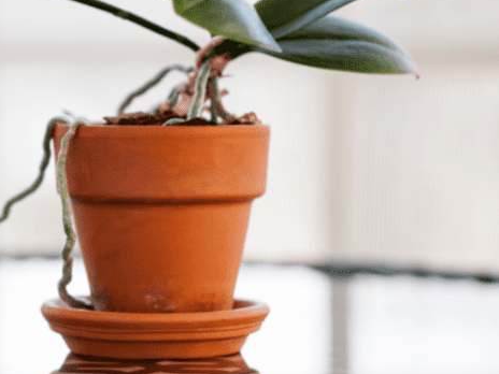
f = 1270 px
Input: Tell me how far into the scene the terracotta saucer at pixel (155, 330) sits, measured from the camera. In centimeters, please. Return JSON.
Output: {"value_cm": 57.4}
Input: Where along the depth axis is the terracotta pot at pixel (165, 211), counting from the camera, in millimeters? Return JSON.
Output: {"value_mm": 587}
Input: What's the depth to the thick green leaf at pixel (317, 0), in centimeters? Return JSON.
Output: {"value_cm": 60.3}
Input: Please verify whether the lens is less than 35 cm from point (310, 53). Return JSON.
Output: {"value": false}
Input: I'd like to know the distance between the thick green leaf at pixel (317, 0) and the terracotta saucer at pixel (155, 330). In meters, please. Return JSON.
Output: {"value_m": 0.173}
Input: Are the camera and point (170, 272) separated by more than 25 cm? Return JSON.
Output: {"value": true}
